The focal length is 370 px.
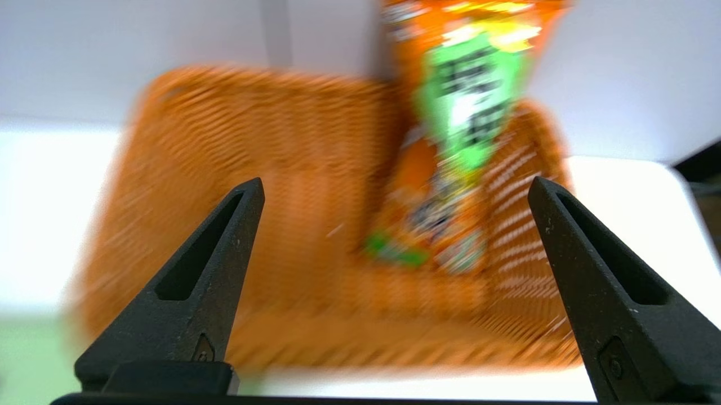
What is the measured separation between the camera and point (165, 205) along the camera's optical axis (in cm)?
24.2

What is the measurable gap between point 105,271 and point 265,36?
0.17 metres

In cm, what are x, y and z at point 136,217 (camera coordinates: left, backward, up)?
(13.7, -21.9, -0.7)

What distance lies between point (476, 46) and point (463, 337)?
167 millimetres

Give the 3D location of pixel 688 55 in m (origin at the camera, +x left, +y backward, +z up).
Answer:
(-0.232, -0.258, 0.106)

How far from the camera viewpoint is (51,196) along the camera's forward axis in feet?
0.97

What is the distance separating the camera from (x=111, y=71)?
26.7 centimetres

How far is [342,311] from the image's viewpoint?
0.27 metres

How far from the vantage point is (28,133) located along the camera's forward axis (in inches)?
12.48

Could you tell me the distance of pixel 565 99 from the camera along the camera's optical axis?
0.983ft

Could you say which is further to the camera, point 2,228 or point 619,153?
point 619,153

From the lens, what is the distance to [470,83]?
202mm

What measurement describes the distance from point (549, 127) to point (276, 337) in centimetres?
23.8

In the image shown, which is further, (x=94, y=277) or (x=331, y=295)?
(x=331, y=295)

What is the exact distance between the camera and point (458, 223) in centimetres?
23.3

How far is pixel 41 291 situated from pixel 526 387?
365mm
